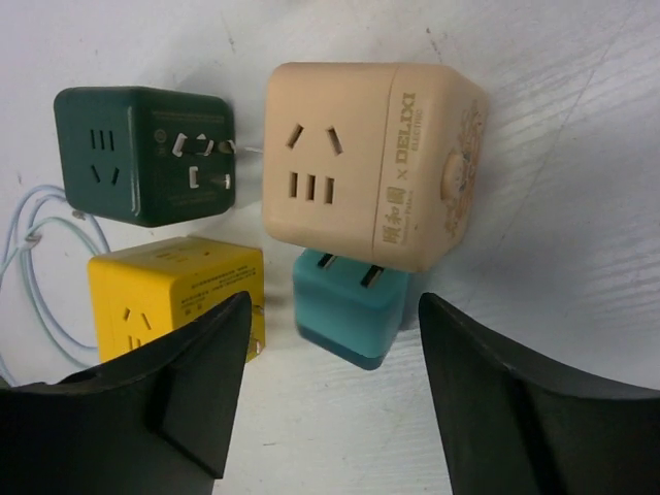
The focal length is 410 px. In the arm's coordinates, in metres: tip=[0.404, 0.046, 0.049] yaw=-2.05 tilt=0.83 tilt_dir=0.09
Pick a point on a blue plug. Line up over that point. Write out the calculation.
Blue plug: pixel (349, 301)
Spot straight below the gripper: (335, 302)
Error right in the picture ≈ 0.006 m
Error up in the picture ≈ 0.001 m
Picture right, in the arm's axes = (cos(yaw), sin(yaw)) = (cos(-2.05), sin(-2.05)) = (-0.461, -0.887)
Picture up, in the arm's axes = (-sin(yaw), cos(yaw)) = (0.887, -0.461)
Move = error right · picture right + error up · picture up = 0.006 · (-0.461, -0.887) + 0.001 · (0.887, -0.461) = (-0.002, -0.006) m
Goal = tip + move = (0.404, 0.046) + (-0.002, -0.006) = (0.402, 0.040) m
Distance to move = √((-0.002)² + (-0.006)²) = 0.006 m
Lined up before the move (within 0.02 m)? 0.006 < 0.02, so yes
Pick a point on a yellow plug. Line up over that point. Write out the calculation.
Yellow plug: pixel (150, 289)
Spot straight below the gripper: (335, 302)
Error right in the picture ≈ -0.074 m
Error up in the picture ≈ 0.000 m
Picture right, in the arm's axes = (cos(yaw), sin(yaw)) = (cos(-2.05), sin(-2.05)) = (-0.461, -0.887)
Picture up, in the arm's axes = (-sin(yaw), cos(yaw)) = (0.887, -0.461)
Move = error right · picture right + error up · picture up = -0.074 · (-0.461, -0.887) + 0.000 · (0.887, -0.461) = (0.034, 0.066) m
Goal = tip + move = (0.404, 0.046) + (0.034, 0.066) = (0.438, 0.112) m
Distance to move = √(0.034² + 0.066²) = 0.074 m
Lined up before the move (within 0.02 m)? 0.074 ≥ 0.02, so no
